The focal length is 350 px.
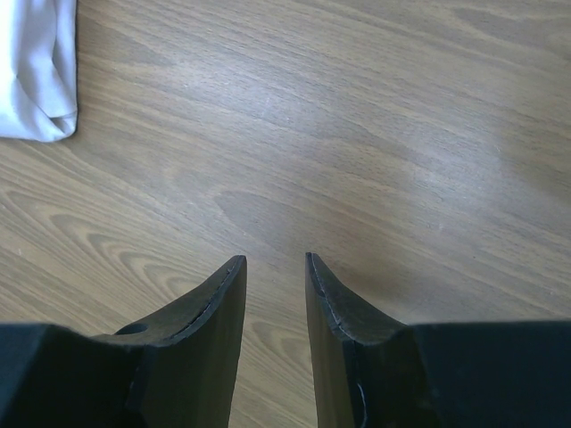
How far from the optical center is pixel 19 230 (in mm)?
272

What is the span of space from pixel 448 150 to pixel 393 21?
0.243 feet

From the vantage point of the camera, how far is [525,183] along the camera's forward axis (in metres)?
0.178

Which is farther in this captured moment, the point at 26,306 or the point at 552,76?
the point at 26,306

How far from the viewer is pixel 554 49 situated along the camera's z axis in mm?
168

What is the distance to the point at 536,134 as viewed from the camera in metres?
0.174

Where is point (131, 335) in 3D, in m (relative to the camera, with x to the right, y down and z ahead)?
(-0.030, 0.023, 0.068)

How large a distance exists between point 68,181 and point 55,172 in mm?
13

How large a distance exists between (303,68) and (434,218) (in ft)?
0.366

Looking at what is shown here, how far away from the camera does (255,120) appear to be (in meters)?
0.211

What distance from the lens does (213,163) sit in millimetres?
221

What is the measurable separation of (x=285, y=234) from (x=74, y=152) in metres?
0.164

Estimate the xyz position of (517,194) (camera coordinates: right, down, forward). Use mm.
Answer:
(118, -11, 179)

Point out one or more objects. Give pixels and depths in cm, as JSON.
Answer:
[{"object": "white shirt", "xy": [36, 62], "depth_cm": 22.1}]

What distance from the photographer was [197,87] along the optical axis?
0.218 metres

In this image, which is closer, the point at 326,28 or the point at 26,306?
the point at 326,28

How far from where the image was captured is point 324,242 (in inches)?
8.23

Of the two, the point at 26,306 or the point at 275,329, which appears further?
the point at 26,306
